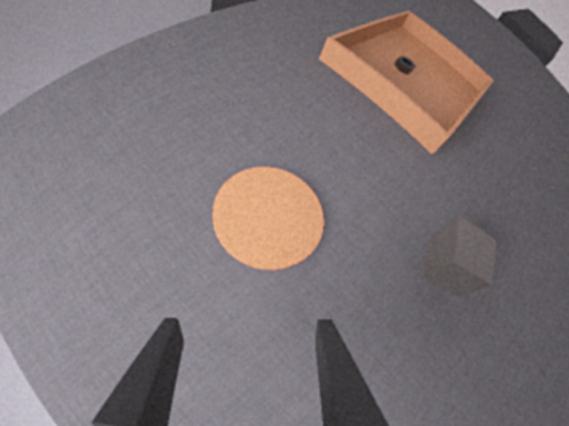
Question: How far do I need to slide sideways to line up with the coaster located at (268,219) in cm?
Answer: Right 0.8 centimeters.

Question: What's the left-right separation from the fingertips to the tray located at (429,84)?
A) right 23.4 centimeters
B) left 23.4 centimeters
Answer: A

Question: The nut located at (404,64) — how far ahead of the fingertips along the approach axis?
A) 34.6 centimeters
B) 18.5 centimeters
Answer: A

Question: distance gripper fingertips→the cube located at (459,258)?
A) 19.3 centimeters
B) 9.7 centimeters
Answer: A

